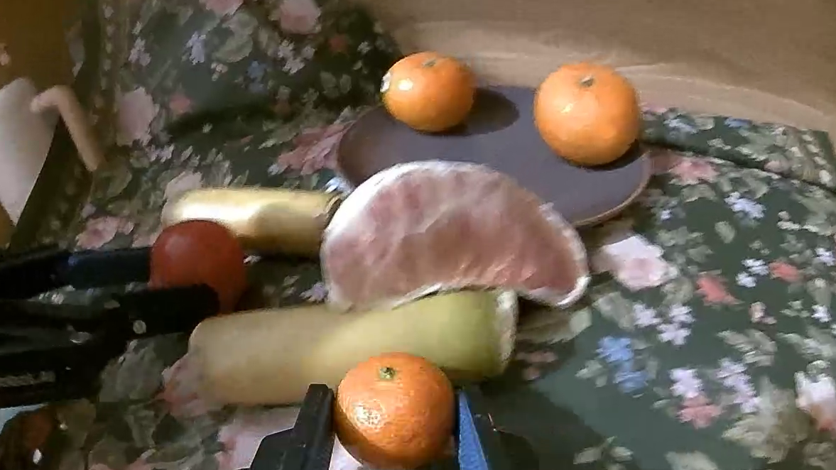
the dark plate camera range: 28.6cm.
the peeled pink citrus segment camera range: 14.6cm.
the red fruit @ x=191, y=253 camera range: 17.3cm.
width of the peeled pink citrus segment in scene: 4.3cm.
